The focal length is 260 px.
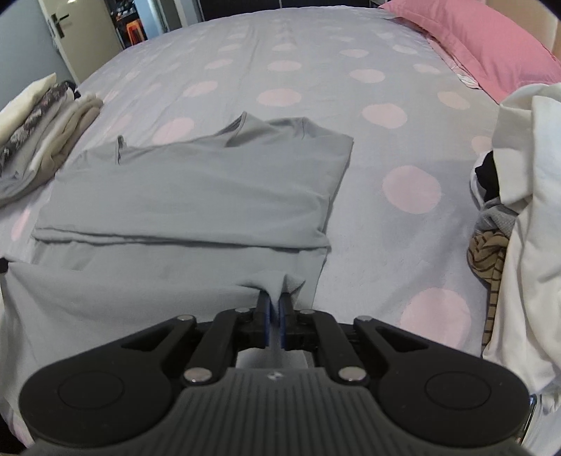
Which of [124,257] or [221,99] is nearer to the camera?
[124,257]

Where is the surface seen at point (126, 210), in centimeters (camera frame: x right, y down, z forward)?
(-18.6, -3.0, 28.9)

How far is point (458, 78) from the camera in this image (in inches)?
16.78

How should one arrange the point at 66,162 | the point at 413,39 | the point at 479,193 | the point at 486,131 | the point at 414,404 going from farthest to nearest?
the point at 413,39 > the point at 66,162 > the point at 486,131 > the point at 479,193 > the point at 414,404

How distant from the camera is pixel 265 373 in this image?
0.06 meters

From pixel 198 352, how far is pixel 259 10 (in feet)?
8.84

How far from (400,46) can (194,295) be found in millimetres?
801

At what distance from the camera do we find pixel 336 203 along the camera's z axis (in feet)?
0.85

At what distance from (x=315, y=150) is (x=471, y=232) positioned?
0.658 feet

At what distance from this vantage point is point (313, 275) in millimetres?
217

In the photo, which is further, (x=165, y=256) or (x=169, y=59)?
(x=169, y=59)

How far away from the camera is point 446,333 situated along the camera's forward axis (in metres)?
0.17

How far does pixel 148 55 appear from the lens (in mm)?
816

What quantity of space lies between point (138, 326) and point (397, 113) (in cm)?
42.6

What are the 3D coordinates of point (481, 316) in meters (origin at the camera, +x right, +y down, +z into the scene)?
(0.183, 0.073, 0.171)

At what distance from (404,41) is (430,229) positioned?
73.8 cm

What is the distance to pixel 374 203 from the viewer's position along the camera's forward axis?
253 mm

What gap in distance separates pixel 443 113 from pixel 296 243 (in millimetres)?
352

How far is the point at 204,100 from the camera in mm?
429

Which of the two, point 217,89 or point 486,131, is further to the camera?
point 217,89

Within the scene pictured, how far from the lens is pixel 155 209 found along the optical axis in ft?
0.93

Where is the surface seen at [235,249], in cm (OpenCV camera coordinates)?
(-3.8, 1.4, 24.3)

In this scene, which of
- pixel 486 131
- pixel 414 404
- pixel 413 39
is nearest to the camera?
pixel 414 404
